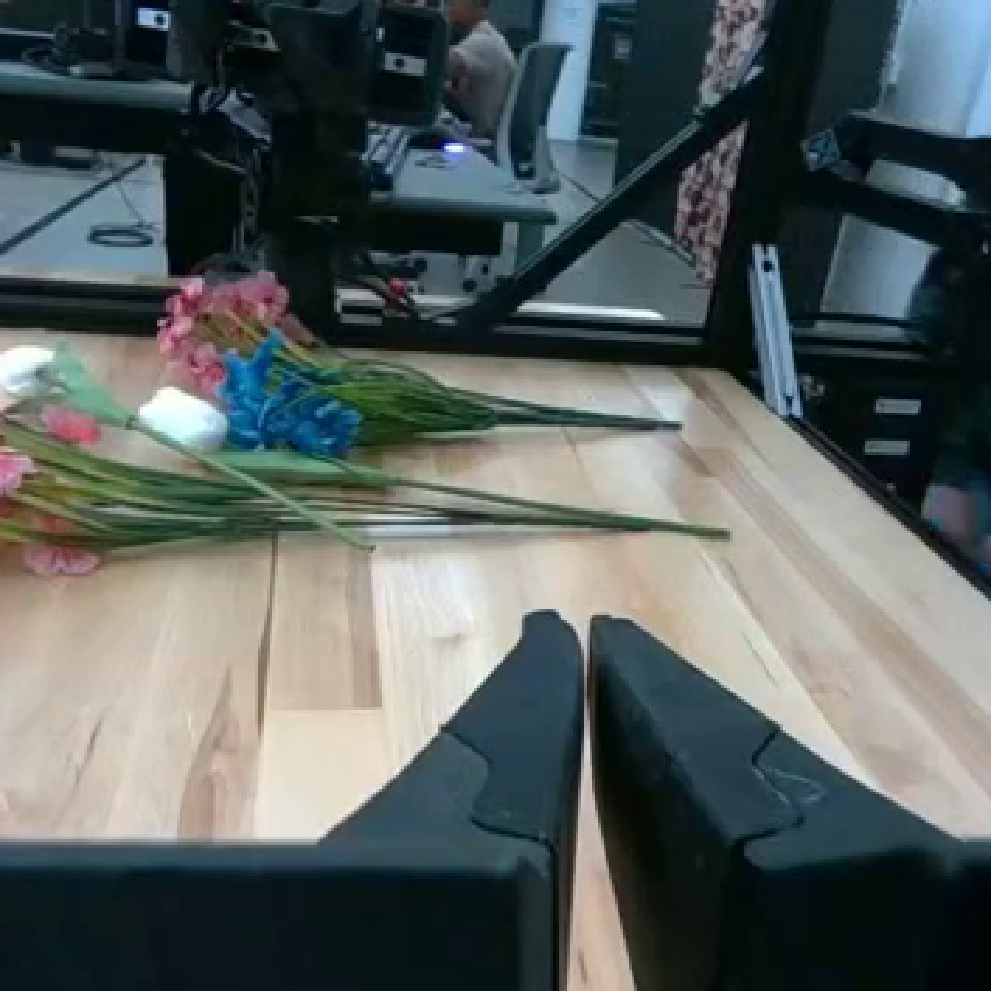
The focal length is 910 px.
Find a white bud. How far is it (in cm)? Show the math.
Location: (172, 414)
Edge pixels: (150, 401), (225, 439)
Span in pixels = √((225 - 150)² + (439 - 401)²) = 84 px
Actual span ≈ 4.7 cm
Depth = focal length · actual span / span in pixels = 910 · 4.7 / 84 = 50.9 cm
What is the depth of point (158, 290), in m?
0.742
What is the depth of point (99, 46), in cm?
101.6
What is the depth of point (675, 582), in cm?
45.1
